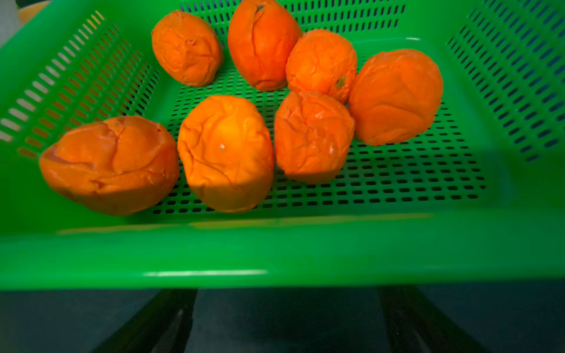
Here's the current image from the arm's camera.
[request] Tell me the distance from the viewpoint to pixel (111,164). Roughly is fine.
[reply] 12 centimetres
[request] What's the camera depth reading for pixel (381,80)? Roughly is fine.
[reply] 13 centimetres
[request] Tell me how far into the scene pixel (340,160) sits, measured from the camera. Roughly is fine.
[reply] 13 centimetres
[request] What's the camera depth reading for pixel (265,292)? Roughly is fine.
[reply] 14 centimetres
